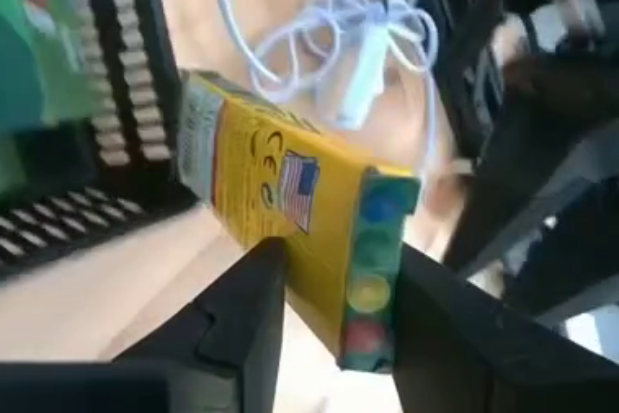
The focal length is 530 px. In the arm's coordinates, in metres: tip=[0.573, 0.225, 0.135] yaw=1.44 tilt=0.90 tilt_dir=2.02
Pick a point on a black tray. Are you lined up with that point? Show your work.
Black tray: at (106, 190)
Going straight down, the gripper lands at: (125, 238)
Error right in the image: about 0.007 m (measured in the arm's xy plane; from this camera angle, the point appears left of the landing spot)
Error up in the image: about 0.016 m
Image right, in the arm's axes = (cos(yaw), sin(yaw)) = (cos(1.44), sin(1.44)) = (0.130, 0.991)
Image up, in the arm's axes = (-sin(yaw), cos(yaw)) = (-0.991, 0.130)
Move = error right * image right + error up * image up = 0.007 * (0.130, 0.991) + 0.016 * (-0.991, 0.130) = (-0.015, 0.009) m
New position = tip + move = (0.573, 0.225) + (-0.015, 0.009) = (0.558, 0.234) m
Length of the move = sqrt((-0.015)^2 + 0.009^2) = 0.017 m
Lined up (within 0.02 m)? 0.017 < 0.02, so yes
